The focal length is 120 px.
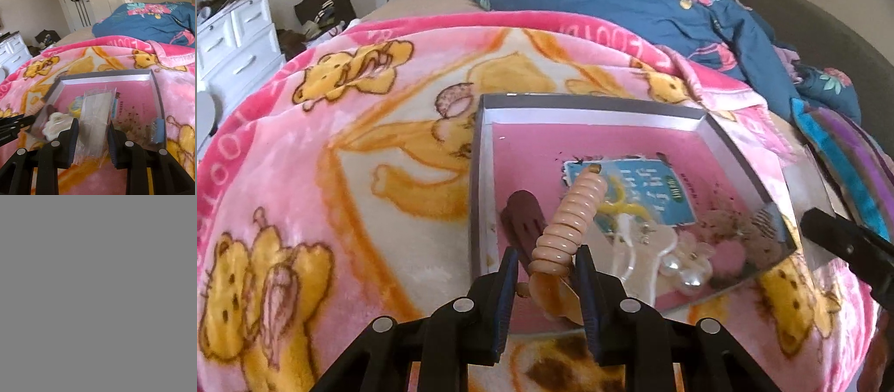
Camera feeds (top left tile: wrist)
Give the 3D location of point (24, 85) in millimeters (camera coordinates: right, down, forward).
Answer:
(-350, -55, 471)

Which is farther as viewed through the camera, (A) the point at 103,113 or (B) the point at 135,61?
(B) the point at 135,61

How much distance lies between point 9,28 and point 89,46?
1791mm

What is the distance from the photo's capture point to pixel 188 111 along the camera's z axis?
0.653 ft

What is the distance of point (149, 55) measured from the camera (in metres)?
0.37

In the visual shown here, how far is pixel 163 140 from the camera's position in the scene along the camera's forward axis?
6.14 inches

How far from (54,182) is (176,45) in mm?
529

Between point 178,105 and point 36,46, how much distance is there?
7.933ft

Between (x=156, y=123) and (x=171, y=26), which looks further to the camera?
(x=171, y=26)

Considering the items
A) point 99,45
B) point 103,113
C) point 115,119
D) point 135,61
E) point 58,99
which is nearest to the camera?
point 103,113

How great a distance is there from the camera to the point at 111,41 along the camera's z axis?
481 mm

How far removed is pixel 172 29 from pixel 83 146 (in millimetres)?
571

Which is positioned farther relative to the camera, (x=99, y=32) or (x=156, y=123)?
(x=99, y=32)

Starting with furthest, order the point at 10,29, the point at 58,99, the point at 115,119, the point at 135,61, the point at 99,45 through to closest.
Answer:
the point at 10,29 → the point at 99,45 → the point at 135,61 → the point at 58,99 → the point at 115,119

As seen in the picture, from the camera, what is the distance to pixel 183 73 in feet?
0.95

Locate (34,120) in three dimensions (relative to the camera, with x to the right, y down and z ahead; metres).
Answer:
(-0.129, 0.048, 0.209)

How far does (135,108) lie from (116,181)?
0.535 feet

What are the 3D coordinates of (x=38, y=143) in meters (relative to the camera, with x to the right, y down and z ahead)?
(-0.146, 0.115, 0.242)

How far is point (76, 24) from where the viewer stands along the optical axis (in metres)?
2.85

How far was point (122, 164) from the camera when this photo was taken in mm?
66

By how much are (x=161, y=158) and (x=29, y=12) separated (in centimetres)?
265.2

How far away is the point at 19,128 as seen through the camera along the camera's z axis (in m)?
0.16

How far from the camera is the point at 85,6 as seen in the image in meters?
2.37
